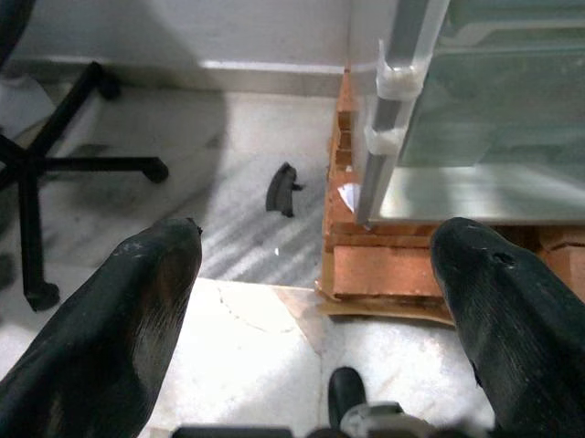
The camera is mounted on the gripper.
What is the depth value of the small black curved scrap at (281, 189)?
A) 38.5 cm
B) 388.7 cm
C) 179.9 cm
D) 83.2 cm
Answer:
D)
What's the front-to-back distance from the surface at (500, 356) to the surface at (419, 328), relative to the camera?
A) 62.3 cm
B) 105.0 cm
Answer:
A)
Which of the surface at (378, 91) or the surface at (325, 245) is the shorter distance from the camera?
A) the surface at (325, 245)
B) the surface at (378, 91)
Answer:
B)
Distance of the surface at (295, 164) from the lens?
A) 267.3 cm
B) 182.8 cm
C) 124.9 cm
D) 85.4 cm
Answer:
D)
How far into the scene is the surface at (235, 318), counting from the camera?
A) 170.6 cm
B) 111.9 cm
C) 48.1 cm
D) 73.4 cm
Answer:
D)
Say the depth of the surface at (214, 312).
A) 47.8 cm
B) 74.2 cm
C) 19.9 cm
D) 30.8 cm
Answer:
B)
